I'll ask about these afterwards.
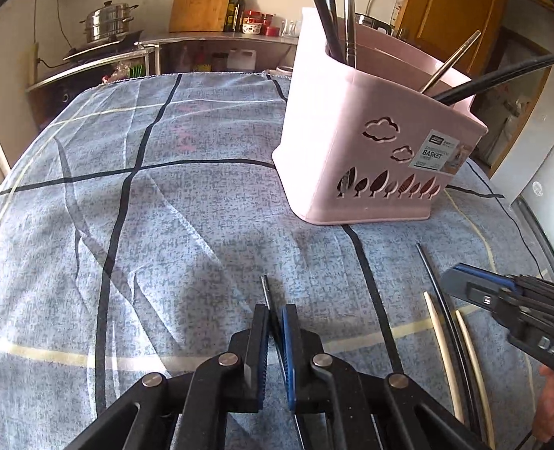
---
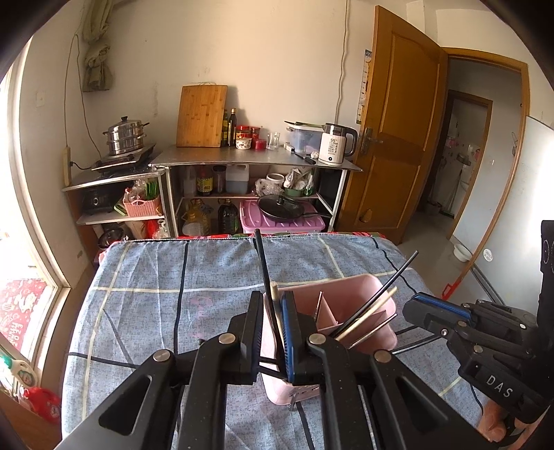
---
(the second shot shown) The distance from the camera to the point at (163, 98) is 1045 mm.
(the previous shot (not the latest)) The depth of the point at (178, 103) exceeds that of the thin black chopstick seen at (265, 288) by 142 mm.
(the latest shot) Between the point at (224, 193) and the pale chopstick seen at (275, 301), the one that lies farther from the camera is the point at (224, 193).
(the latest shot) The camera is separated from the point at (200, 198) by 1394 mm.
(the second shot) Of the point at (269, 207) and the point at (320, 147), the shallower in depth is the point at (320, 147).
